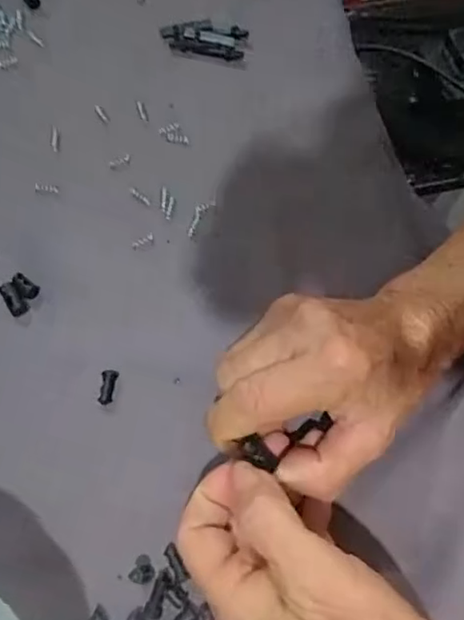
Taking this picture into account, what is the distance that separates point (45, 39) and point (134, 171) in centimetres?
12.3

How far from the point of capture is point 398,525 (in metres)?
0.284

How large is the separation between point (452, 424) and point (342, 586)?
0.118 meters

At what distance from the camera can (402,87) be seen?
563 mm

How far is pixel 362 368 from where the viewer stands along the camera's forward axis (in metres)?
0.242

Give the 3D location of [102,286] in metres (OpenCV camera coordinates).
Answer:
(-0.073, -0.013, 0.339)

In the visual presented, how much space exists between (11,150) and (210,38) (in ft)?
0.492

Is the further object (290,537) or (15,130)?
(15,130)

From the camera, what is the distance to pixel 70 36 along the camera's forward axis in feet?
1.327

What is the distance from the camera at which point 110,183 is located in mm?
368

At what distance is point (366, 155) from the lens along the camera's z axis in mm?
386

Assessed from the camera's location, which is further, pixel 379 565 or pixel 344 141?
pixel 344 141

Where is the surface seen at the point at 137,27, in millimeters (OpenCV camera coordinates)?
(-63, -188, 408)

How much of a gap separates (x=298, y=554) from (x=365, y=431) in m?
0.069

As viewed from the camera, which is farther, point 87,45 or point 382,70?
point 382,70

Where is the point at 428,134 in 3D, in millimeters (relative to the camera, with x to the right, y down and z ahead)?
(181, -161, 564)

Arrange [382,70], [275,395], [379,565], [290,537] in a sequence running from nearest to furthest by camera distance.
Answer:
[290,537] < [275,395] < [379,565] < [382,70]

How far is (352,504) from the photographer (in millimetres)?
288

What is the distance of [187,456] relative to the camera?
0.990 feet

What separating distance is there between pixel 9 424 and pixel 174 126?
0.661ft

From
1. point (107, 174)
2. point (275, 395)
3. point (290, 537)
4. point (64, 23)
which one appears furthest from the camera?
point (64, 23)

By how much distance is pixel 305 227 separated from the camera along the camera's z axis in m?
0.367

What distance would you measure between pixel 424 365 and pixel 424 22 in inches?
18.05
